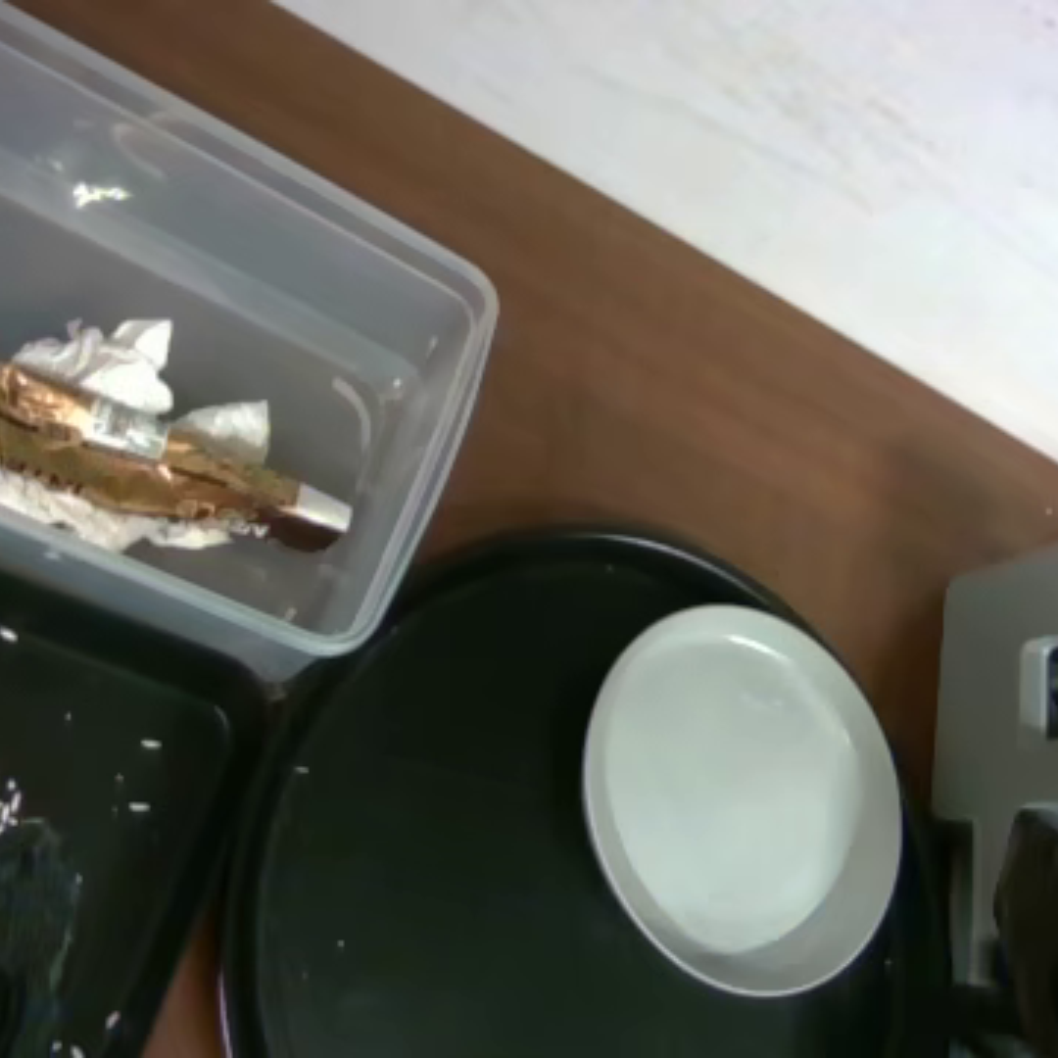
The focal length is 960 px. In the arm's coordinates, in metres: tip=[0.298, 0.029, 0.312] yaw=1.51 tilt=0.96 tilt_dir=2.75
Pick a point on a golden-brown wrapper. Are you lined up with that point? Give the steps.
Golden-brown wrapper: pixel (63, 436)
Spot straight below the gripper: (193, 938)
Offset right in the picture ≈ -0.080 m
Offset up in the picture ≈ 0.175 m
Picture right, in the arm's axes = (cos(yaw), sin(yaw)) = (cos(1.51), sin(1.51)) = (0.061, 0.998)
Picture up, in the arm's axes = (-sin(yaw), cos(yaw)) = (-0.998, 0.061)
Move = offset right * picture right + offset up * picture up = -0.080 * (0.061, 0.998) + 0.175 * (-0.998, 0.061) = (-0.180, -0.069) m
New position = tip + move = (0.298, 0.029) + (-0.180, -0.069) = (0.118, -0.040) m
Length of the move = sqrt((-0.180)^2 + (-0.069)^2) = 0.193 m
Lined up (within 0.02 m)? 0.193 >= 0.02, so no
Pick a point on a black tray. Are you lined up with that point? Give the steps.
Black tray: pixel (430, 936)
Spot straight below the gripper: (193, 938)
Offset right in the picture ≈ 0.098 m
Offset up in the picture ≈ 0.003 m
Picture right, in the arm's axes = (cos(yaw), sin(yaw)) = (cos(1.51), sin(1.51)) = (0.061, 0.998)
Picture up, in the arm's axes = (-sin(yaw), cos(yaw)) = (-0.998, 0.061)
Move = offset right * picture right + offset up * picture up = 0.098 * (0.061, 0.998) + 0.003 * (-0.998, 0.061) = (0.003, 0.098) m
New position = tip + move = (0.298, 0.029) + (0.003, 0.098) = (0.301, 0.127) m
Length of the move = sqrt(0.003^2 + 0.098^2) = 0.098 m
Lined up (within 0.02 m)? 0.098 >= 0.02, so no
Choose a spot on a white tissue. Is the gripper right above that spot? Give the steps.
White tissue: pixel (110, 365)
Spot straight below the gripper: (193, 938)
Offset right in the picture ≈ -0.070 m
Offset up in the picture ≈ 0.209 m
Picture right, in the arm's axes = (cos(yaw), sin(yaw)) = (cos(1.51), sin(1.51)) = (0.061, 0.998)
Picture up, in the arm's axes = (-sin(yaw), cos(yaw)) = (-0.998, 0.061)
Move = offset right * picture right + offset up * picture up = -0.070 * (0.061, 0.998) + 0.209 * (-0.998, 0.061) = (-0.213, -0.057) m
New position = tip + move = (0.298, 0.029) + (-0.213, -0.057) = (0.085, -0.028) m
Length of the move = sqrt((-0.213)^2 + (-0.057)^2) = 0.220 m
Lined up (within 0.02 m)? 0.220 >= 0.02, so no
